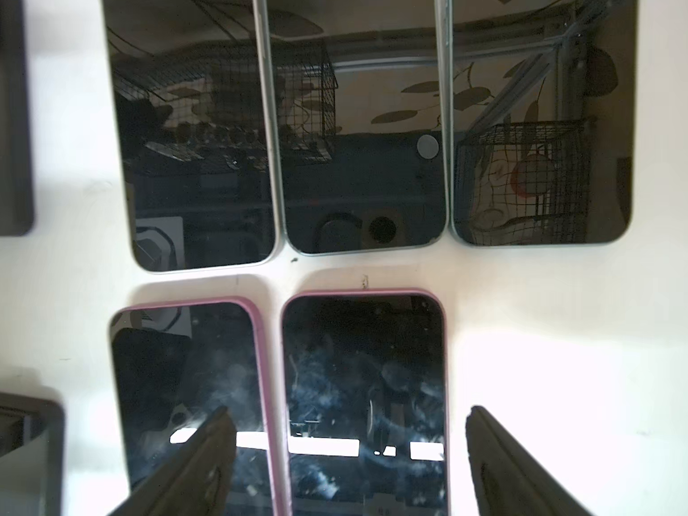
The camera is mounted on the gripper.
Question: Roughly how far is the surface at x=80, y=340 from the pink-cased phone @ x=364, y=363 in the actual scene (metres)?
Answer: Straight line: 0.143 metres.

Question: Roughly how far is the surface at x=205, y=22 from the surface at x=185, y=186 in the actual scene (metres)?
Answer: Straight line: 0.067 metres.

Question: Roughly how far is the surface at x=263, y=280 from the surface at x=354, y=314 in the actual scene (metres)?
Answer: Straight line: 0.046 metres.

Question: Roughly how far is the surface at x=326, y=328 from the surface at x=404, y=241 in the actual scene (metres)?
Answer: Straight line: 0.049 metres.

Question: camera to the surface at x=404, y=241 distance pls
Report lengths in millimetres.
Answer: The depth is 129 millimetres.

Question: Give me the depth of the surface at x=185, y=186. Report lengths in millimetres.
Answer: Its depth is about 137 millimetres.

